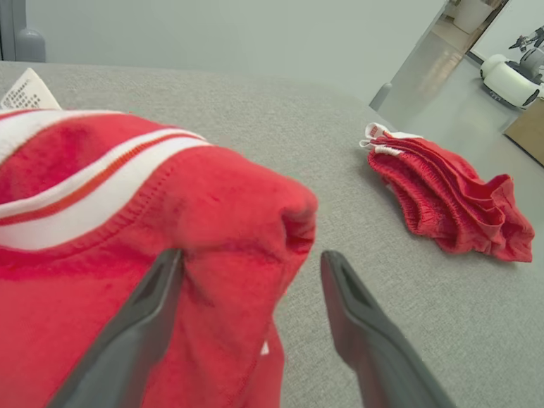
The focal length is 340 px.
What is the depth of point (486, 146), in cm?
196.0
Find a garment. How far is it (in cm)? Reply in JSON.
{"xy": [459, 208], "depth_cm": 28.6}
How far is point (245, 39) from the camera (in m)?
0.722
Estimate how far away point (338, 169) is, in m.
0.325
